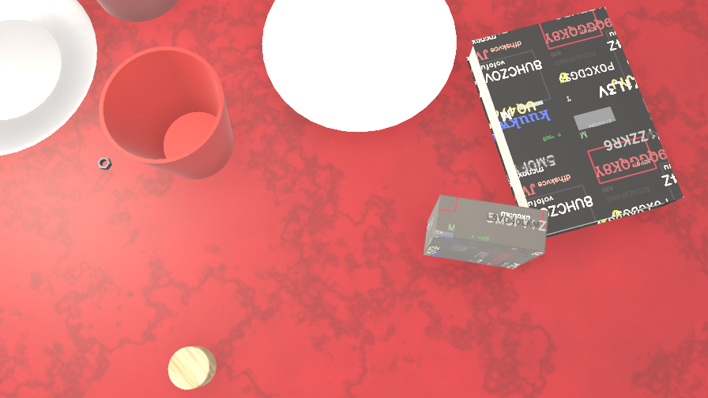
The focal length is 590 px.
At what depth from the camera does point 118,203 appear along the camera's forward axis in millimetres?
504

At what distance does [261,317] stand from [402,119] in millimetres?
201

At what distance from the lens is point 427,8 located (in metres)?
0.525

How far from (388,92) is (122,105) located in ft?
0.713

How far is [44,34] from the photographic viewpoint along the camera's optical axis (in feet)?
1.768

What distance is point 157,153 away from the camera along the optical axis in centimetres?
49.3

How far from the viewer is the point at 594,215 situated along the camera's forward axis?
18.02 inches

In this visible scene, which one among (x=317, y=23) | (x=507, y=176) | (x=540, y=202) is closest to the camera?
(x=540, y=202)

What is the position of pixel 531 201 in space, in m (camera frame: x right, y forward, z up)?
(0.139, 0.462, -0.002)

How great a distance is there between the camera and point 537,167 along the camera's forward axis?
468 mm

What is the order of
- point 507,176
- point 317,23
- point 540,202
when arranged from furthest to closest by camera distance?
point 317,23 > point 507,176 > point 540,202

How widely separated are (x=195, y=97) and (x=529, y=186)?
0.928 feet

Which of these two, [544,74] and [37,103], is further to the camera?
[37,103]

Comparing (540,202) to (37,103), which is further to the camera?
(37,103)

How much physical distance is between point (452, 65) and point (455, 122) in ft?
0.161

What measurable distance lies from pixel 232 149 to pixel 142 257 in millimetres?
118

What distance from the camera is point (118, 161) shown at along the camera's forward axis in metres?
0.512

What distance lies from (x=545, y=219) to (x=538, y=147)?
96mm

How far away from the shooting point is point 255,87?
0.525m

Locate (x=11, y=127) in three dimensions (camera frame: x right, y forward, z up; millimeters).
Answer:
(-298, 513, 62)

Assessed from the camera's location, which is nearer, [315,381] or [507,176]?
[315,381]

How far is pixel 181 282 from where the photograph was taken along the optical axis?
0.486m

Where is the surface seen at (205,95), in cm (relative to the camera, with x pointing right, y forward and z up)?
(-12.3, 48.6, 8.5)
